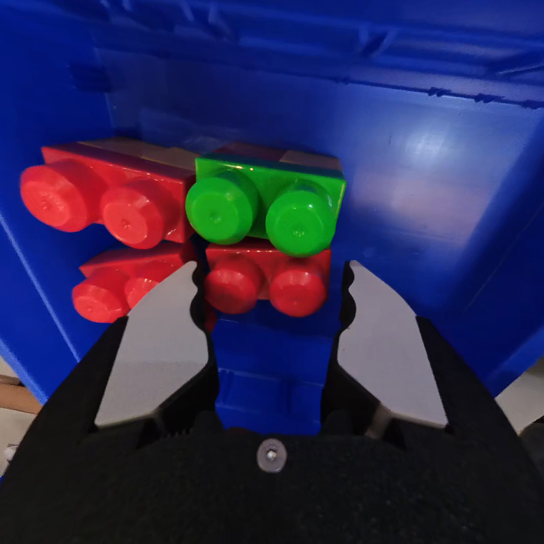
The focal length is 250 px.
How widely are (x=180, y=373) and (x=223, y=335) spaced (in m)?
0.154

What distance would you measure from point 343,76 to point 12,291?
0.623 ft

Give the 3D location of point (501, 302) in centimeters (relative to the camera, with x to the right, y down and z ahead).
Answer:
(15.4, 2.0, 16.6)

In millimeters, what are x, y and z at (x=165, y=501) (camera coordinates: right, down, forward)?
(-18, 39, 42)

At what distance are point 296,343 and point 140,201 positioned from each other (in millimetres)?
166

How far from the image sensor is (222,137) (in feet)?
0.500

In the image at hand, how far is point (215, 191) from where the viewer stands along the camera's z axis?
0.300 ft

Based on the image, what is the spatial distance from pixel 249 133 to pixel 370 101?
6.7cm

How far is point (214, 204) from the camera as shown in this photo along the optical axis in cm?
9.3

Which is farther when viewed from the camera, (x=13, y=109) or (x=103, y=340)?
(x=13, y=109)

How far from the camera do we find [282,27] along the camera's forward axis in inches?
2.92

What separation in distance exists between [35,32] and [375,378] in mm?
185

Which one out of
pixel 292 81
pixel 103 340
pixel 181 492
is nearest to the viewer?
pixel 181 492

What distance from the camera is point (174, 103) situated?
0.480ft

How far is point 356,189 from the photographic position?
6.24 inches

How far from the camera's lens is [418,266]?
181 mm

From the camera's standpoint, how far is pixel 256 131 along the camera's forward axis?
0.487 feet

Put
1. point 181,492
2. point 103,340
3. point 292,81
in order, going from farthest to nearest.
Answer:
1. point 292,81
2. point 103,340
3. point 181,492

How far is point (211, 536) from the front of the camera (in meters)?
0.038

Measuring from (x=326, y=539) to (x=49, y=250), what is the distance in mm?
164

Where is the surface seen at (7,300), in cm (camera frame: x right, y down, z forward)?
(-12.5, 1.4, 12.0)

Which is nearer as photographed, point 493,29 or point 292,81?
point 493,29
